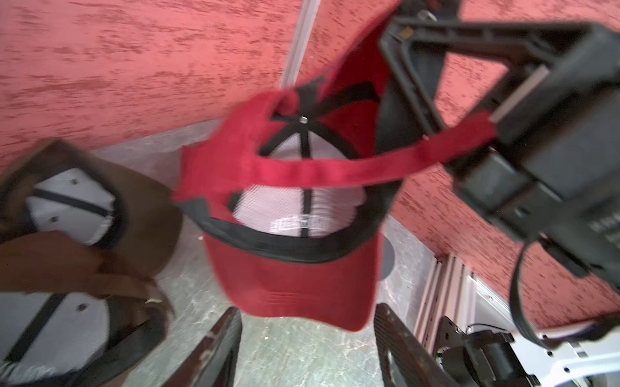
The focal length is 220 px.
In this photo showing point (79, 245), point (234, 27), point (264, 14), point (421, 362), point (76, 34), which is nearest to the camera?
point (421, 362)

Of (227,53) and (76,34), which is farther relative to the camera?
(227,53)

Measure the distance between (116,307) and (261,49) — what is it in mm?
616

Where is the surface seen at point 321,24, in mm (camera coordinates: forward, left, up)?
(630, -40, 456)

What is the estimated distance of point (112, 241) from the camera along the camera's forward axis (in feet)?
1.096

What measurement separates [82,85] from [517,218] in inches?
22.43

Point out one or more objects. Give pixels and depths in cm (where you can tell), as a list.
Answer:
- strap (335, 171)
- red cap (294, 278)
- counter (294, 355): 34.8 cm

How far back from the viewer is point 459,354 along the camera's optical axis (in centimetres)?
37.7

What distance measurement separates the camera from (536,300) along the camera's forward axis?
0.568 metres

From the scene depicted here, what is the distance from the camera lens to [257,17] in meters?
0.528

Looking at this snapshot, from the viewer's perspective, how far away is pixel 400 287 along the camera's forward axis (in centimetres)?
51.2

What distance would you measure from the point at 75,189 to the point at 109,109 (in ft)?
0.521

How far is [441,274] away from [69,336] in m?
0.748

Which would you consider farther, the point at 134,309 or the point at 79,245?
the point at 134,309

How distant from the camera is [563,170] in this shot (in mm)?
75

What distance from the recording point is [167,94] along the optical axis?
485mm

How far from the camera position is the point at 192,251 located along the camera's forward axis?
15.35 inches

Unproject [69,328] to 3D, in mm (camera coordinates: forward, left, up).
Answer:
(278, 304, -164)
